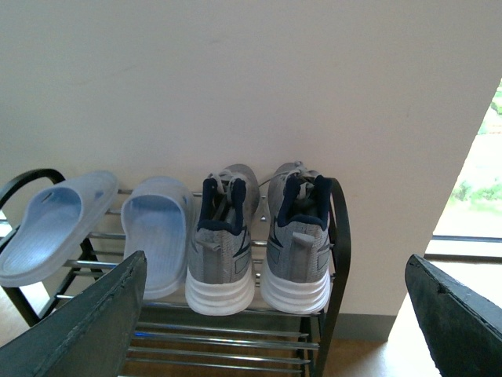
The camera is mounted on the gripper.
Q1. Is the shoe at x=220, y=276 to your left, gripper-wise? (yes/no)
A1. Yes

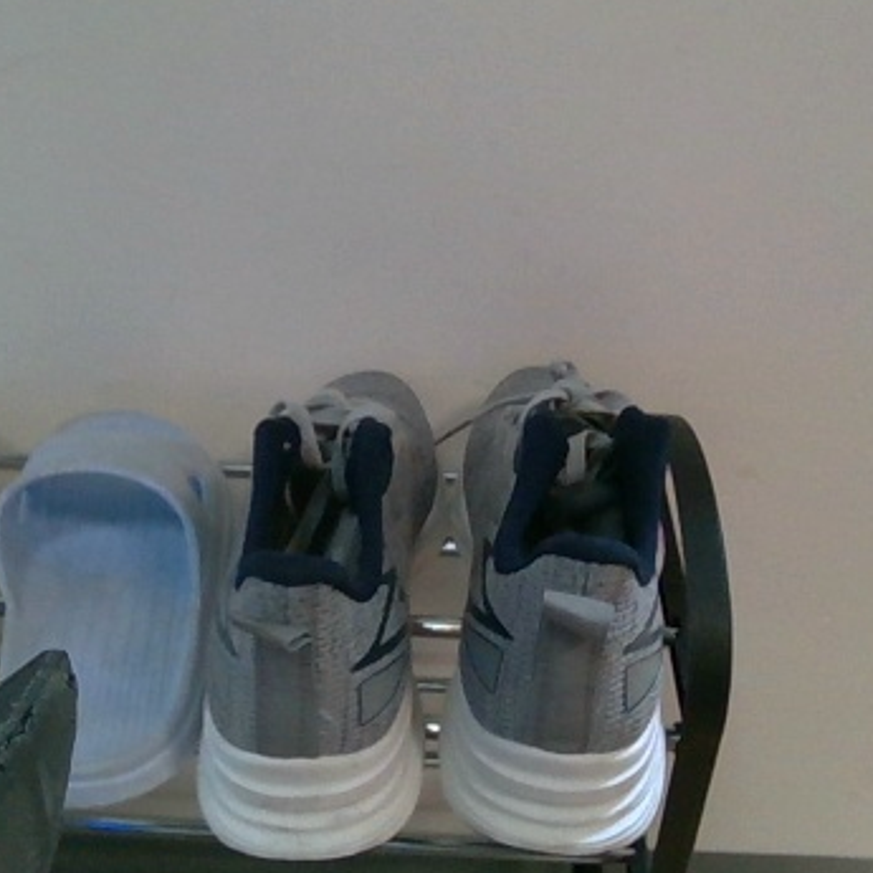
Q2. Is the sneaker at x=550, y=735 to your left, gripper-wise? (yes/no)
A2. No

